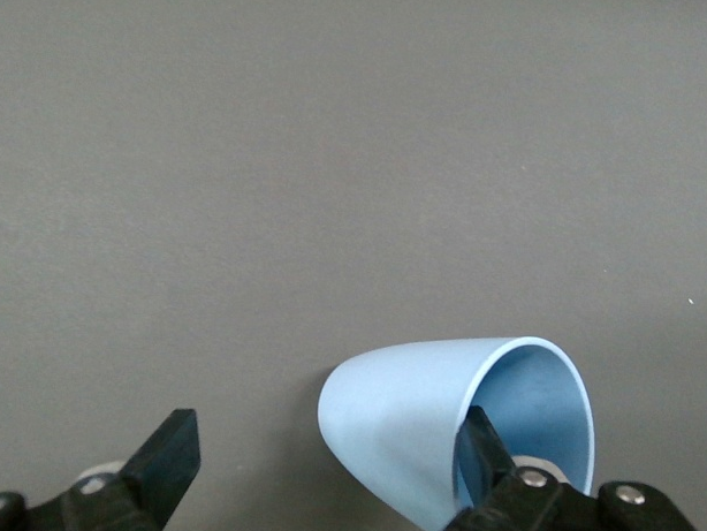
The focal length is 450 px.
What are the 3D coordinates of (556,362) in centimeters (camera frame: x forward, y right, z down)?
(16.9, 7.8, 3.7)

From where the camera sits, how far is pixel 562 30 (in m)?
0.307

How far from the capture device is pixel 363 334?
252mm

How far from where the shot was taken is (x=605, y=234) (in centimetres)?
28.7

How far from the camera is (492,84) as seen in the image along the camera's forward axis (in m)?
0.291

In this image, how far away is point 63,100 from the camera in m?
0.245

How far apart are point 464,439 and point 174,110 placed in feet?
0.751

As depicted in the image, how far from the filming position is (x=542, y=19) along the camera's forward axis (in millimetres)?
306

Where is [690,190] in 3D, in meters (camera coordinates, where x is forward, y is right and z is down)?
(0.304, 0.233, -0.052)

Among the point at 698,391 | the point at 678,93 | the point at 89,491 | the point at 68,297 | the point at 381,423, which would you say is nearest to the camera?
the point at 89,491

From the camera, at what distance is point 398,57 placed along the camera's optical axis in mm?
283

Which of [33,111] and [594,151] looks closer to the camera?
[33,111]

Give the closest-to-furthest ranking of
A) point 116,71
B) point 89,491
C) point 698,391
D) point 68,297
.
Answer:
point 89,491 < point 68,297 < point 116,71 < point 698,391

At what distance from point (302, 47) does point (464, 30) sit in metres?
0.109

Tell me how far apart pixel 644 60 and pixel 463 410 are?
1.021 feet

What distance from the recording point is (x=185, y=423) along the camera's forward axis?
0.460 ft

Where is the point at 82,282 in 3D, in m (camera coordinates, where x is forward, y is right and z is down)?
(0.232, -0.141, 0.009)

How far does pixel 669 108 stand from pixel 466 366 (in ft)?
0.935

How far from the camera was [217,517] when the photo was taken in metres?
0.225

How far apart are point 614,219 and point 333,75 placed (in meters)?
0.204

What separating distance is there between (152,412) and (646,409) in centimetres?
28.9

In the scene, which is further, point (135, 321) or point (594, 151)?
point (594, 151)
